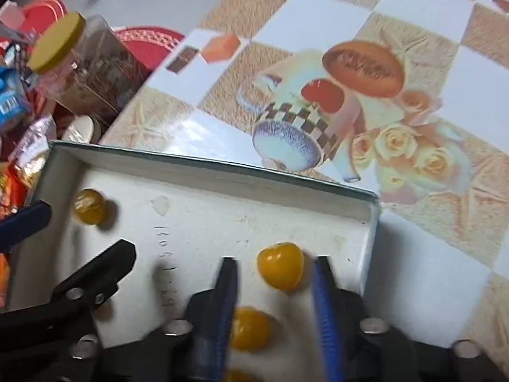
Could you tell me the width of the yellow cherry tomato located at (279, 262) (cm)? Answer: About 2.1 cm.
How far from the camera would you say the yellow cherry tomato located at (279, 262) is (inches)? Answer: About 5.3 in.
